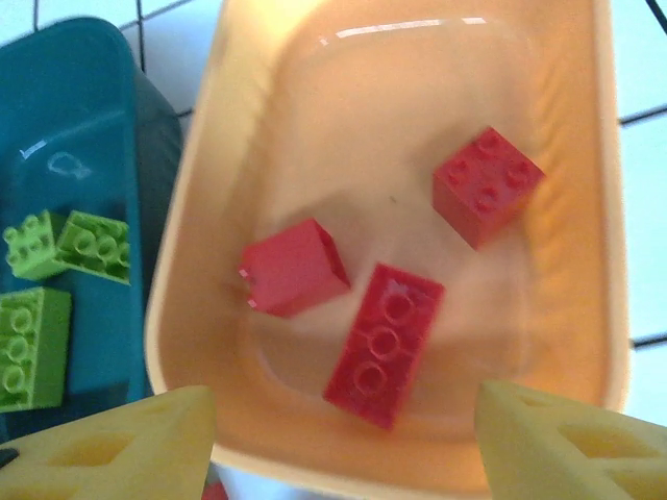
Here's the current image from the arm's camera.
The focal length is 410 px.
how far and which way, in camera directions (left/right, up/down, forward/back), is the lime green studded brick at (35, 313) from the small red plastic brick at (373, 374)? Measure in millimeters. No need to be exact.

left: 186, then up: 17, then forward: 59

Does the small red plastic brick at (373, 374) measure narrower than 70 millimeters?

Yes

